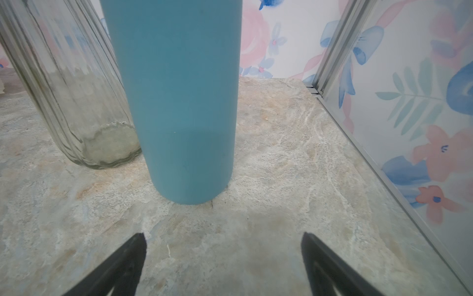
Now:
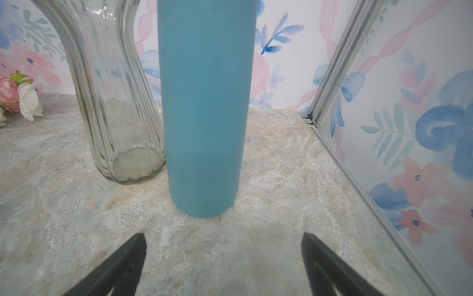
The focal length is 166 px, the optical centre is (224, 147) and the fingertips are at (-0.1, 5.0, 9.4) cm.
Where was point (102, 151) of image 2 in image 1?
[62, 131]
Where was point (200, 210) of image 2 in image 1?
[187, 196]
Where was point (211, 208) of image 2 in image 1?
[200, 194]
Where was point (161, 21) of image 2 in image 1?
out of view
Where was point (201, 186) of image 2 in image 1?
[183, 168]
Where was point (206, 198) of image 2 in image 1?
[192, 182]
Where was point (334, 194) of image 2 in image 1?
[344, 171]
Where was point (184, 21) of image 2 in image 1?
out of view
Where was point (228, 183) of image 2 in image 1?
[218, 163]
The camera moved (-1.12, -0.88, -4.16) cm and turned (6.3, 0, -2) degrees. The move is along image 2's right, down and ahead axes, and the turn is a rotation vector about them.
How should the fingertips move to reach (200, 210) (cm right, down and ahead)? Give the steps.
Same point in image 1: (187, 196)
Lens distortion: small
Without the rotation = (187, 196) rotated by (-6.3, 0, 2) degrees = (183, 215)
Disparity in x = 183 − 200 = -17 px
Pixels from centre = 183 − 224 = -41 px
Depth = (focal length × move right − pixels from centre × move ahead) ÷ disparity = (166 × (-1.12) − (-41) × (-4.16)) ÷ (-17) = (-185.92 − 170.56) ÷ (-17) = -356.48 ÷ (-17) = 21.0 cm
Right of the camera ≈ -3.0 cm
Down from the camera ≈ 7.4 cm
Offset = (right, down, depth) − fingertips = (-3.0, 7.4, 21.0) − (-0.1, 5.0, 9.4) = (-2.9, 2.4, 11.6) cm
If I closed now, would that point be between the fingertips? no
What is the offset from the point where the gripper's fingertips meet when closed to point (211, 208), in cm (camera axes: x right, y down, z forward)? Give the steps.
Same point in image 1: (200, 194)
Lens distortion: small
Without the rotation = (200, 194) rotated by (-6.3, 0, 2) degrees = (197, 214)
Disparity in x = 197 − 211 = -14 px
Pixels from centre = 197 − 224 = -27 px
Depth = (focal length × move right − pixels from centre × move ahead) ÷ disparity = (166 × (-1.12) − (-27) × (-4.16)) ÷ (-14) = (-185.92 − 112.32) ÷ (-14) = -298.24 ÷ (-14) = 21.3 cm
Right of the camera ≈ -1.6 cm
Down from the camera ≈ 7.3 cm
Offset = (right, down, depth) − fingertips = (-1.6, 7.3, 21.3) − (-0.1, 5.0, 9.4) = (-1.5, 2.3, 11.9) cm
If I closed now, would that point be between the fingertips? no
